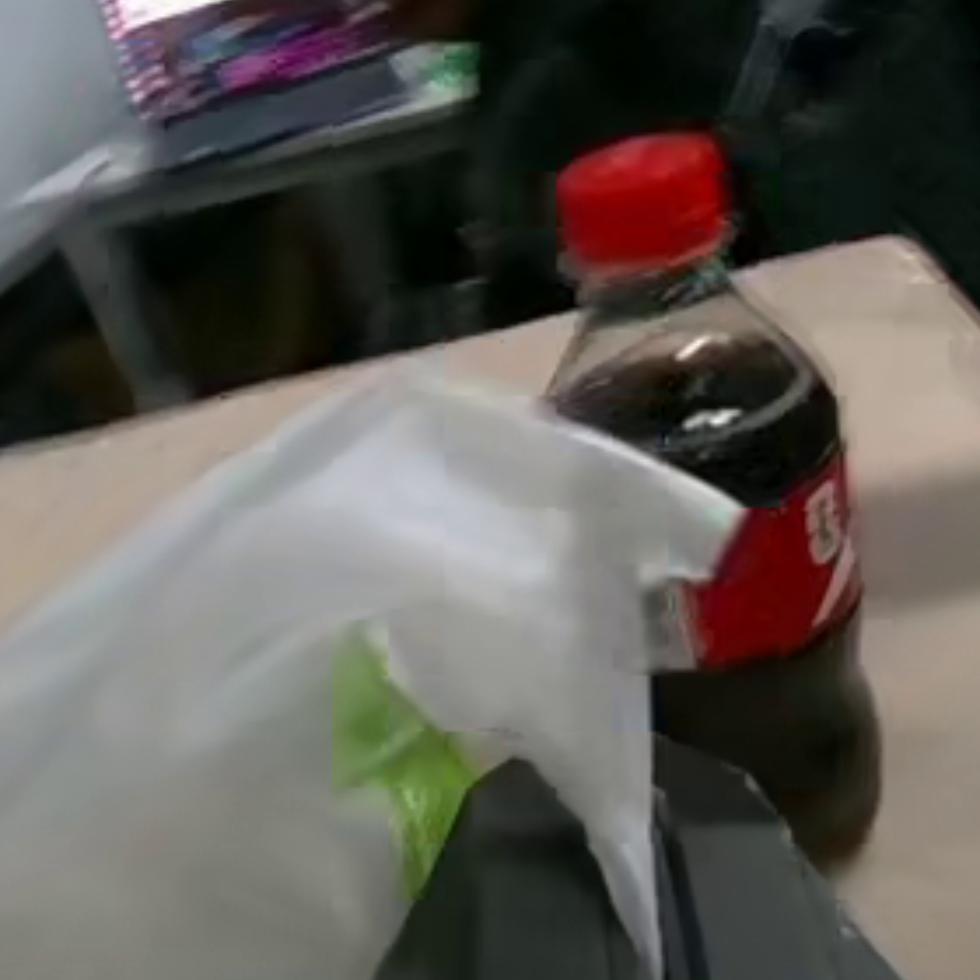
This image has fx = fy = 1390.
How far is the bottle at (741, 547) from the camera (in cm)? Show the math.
True span ≈ 15.6 cm
Endpoints: (609, 147), (844, 859)
Span in pixels = sqrt((844 - 609)^2 + (859 - 147)^2) = 750 px
Depth = focal length * true span / span in pixels = 1390 * 15.6 / 750 = 28.9 cm
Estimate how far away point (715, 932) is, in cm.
6.9
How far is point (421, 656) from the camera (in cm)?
8.4
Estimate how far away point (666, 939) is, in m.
0.070
